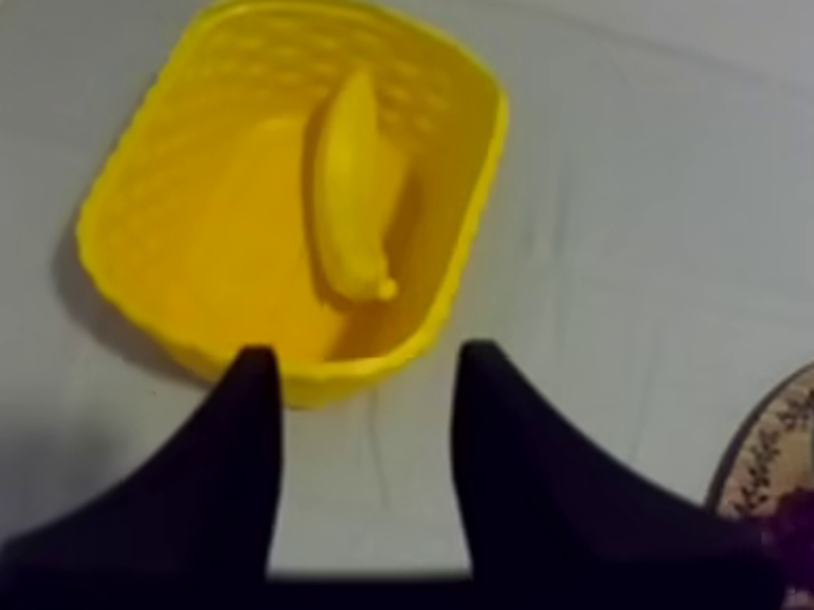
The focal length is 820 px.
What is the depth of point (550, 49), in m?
0.630
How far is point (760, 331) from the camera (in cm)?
52.1
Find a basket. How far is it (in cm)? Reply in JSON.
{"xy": [173, 228], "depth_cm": 49.8}
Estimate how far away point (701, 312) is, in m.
0.527
